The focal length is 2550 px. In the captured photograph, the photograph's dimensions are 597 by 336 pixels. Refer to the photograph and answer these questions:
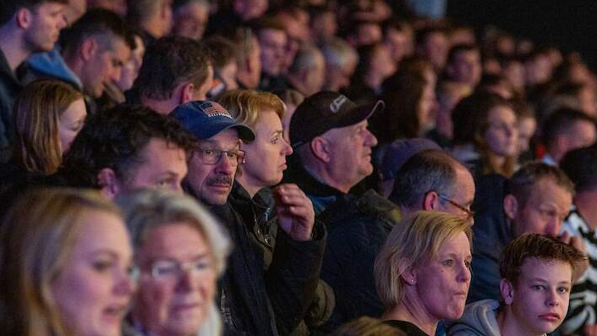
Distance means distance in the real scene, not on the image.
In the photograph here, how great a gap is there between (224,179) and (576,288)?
4087mm

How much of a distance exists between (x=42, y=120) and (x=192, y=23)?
5.65m

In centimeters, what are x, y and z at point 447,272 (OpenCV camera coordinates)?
(45, 32, 776)

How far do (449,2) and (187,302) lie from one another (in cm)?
2561

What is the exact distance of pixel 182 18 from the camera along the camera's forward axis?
14.2 metres

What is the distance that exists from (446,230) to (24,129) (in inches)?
63.1

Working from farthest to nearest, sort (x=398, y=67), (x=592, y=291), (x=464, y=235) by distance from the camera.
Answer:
(x=398, y=67) → (x=592, y=291) → (x=464, y=235)

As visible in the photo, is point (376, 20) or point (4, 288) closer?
point (4, 288)

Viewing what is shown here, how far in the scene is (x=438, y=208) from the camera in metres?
9.69

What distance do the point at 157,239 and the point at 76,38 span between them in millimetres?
6498

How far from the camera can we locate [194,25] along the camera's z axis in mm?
14189

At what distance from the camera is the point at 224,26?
1634 cm

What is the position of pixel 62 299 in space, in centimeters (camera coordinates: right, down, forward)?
(-42, 24, 458)

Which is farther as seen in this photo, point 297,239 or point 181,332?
point 297,239

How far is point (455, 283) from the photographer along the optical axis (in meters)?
7.75

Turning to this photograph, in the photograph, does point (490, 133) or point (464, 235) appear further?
point (490, 133)

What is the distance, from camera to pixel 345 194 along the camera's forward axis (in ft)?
32.4

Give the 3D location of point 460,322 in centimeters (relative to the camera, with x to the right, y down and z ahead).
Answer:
(51, 49, 804)

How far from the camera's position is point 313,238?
319 inches

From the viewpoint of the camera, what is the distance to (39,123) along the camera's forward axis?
859 cm

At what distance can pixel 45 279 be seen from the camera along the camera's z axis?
4.54 m

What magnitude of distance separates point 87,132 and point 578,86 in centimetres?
1262

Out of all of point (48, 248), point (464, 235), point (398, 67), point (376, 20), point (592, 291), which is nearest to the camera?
point (48, 248)
